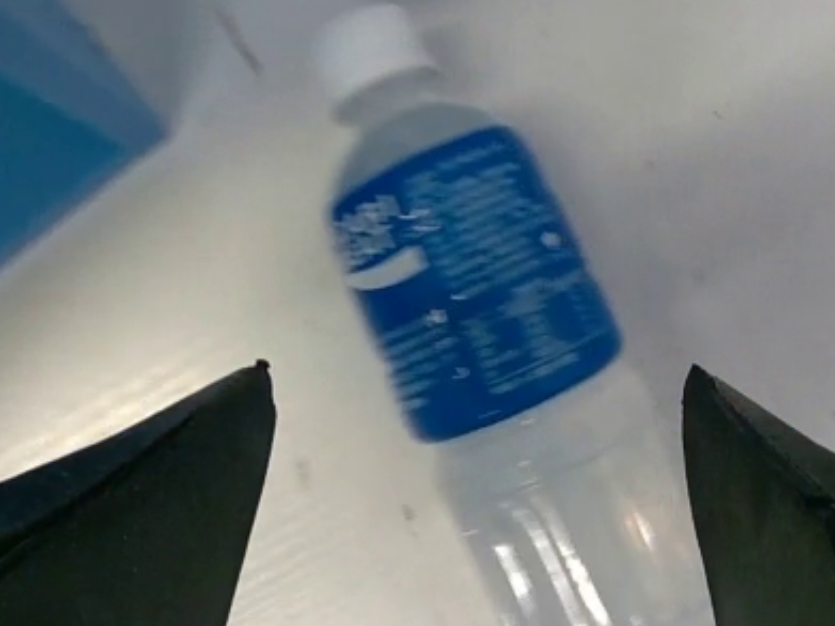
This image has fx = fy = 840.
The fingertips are 4.7 inches off the shelf.
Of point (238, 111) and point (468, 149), point (468, 149) is higher.
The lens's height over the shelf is 10.6 inches.
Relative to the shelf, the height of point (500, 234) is 2.3 inches.
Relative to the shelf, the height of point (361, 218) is 1.9 inches.
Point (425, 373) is 2.1 inches above the shelf.
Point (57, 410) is 0.0 inches above the shelf.
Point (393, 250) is 2.1 inches above the shelf.
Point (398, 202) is 2.1 inches above the shelf.
